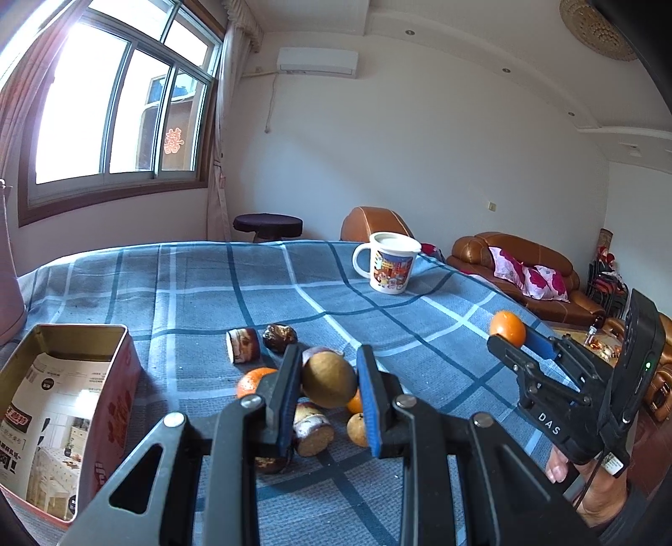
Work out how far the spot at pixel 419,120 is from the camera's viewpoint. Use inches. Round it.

Approximately 82 inches.

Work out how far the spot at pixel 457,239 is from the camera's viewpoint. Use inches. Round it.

Approximately 99 inches.

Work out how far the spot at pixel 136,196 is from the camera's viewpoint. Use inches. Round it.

Approximately 46 inches.

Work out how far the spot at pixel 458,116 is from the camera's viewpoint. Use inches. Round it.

Approximately 79 inches.

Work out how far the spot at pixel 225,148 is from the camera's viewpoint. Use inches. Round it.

Approximately 86 inches.

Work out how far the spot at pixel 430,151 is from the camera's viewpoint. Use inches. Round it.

Approximately 86 inches.

